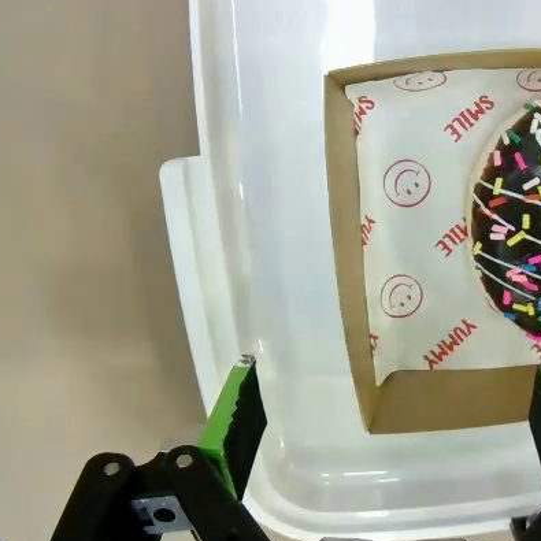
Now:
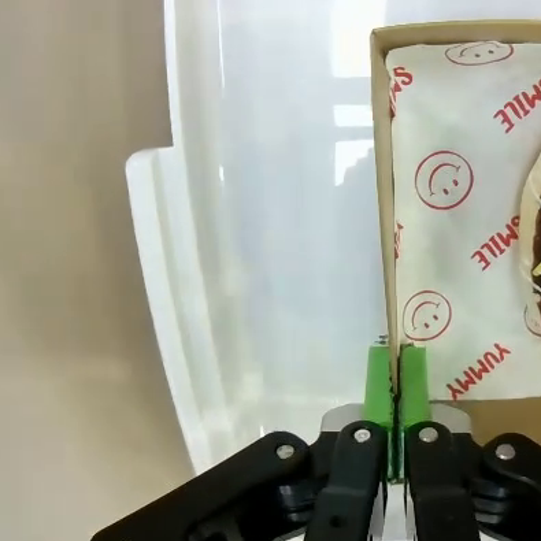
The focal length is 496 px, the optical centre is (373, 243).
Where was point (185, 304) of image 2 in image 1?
[204, 292]
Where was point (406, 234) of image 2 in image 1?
[377, 228]
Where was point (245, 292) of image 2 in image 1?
[252, 282]
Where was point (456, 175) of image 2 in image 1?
[417, 179]
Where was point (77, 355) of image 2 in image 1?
[110, 348]
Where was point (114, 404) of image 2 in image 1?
[142, 390]
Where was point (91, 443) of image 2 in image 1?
[121, 428]
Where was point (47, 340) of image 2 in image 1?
[83, 336]
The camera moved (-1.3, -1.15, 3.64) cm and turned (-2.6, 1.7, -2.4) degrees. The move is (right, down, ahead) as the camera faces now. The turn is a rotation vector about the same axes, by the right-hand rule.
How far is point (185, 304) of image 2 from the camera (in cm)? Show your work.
In image 1: (204, 292)
Lens distortion: too large to triangulate
Estimated depth ≈ 14.7 cm
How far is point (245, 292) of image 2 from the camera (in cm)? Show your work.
In image 1: (252, 282)
Lens distortion: small
Without the rotation = (252, 282) rotated by (2.6, -1.7, 2.4) degrees = (236, 254)
Parallax in y = 254 - 292 = -38 px
Pixels from centre = 254 - 243 = 11 px
Depth = (focal length * move down - pixels from centre * move ahead) / parallax = (496 * (-1.15) - 11 * 3.64) / (-38) = (-570.4 - 40.04) / (-38) = -610.44 / (-38) = 16.1 cm
